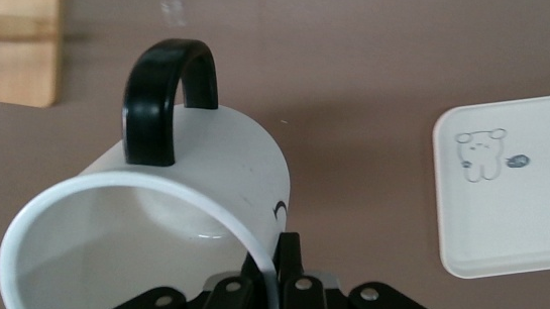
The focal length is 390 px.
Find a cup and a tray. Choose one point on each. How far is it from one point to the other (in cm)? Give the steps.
Cup: pixel (172, 208), depth ≈ 20.7 cm
Tray: pixel (528, 169), depth ≈ 46.8 cm
Difference across the image ≈ 34.3 cm
Depth difference = 46.8 − 20.7 = 26.1 cm
Straight-line distance = √(difference across the image² + depth difference²) = √(34.3² + 26.1²) = 43.1 cm
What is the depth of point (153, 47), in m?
0.141
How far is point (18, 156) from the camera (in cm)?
45.6
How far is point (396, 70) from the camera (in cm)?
44.8
